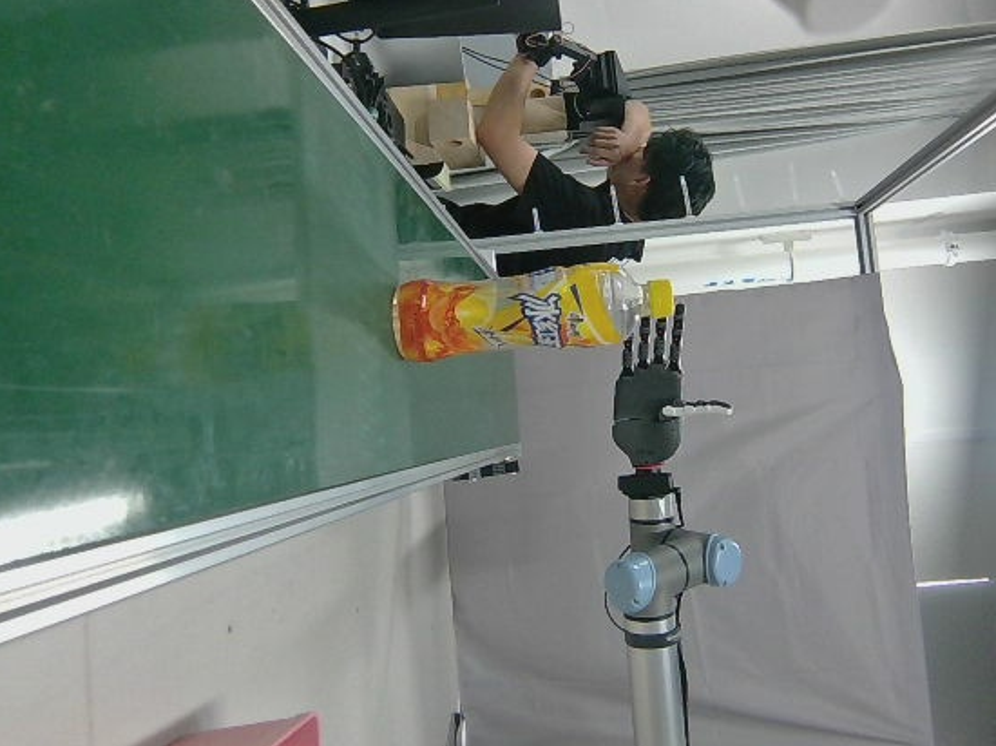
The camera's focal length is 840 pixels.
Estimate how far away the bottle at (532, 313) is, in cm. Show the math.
Actual size ≈ 5.9 cm
Opposite edges: (529, 274), (536, 345)
Apparent size = √((536 - 529)² + (345 - 274)²) = 71 px
Distance = focal length × actual size / apparent size = 840 × 5.9 / 71 = 69.8 cm
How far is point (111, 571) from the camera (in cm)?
26.4
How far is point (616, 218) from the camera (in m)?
1.949
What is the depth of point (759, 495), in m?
1.668
